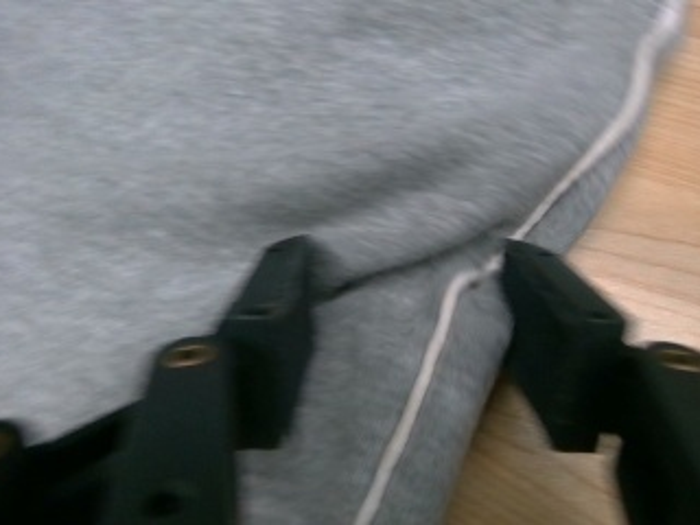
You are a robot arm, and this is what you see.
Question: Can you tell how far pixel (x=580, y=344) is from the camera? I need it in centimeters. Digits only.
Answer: 6.7

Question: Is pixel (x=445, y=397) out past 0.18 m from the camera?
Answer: no

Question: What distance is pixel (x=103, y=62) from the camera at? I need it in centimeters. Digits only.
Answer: 13.5

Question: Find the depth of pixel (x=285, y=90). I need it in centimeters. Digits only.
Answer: 12.3

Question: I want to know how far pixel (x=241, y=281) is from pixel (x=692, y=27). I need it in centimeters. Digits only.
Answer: 15.0

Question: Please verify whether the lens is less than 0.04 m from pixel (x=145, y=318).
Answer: no

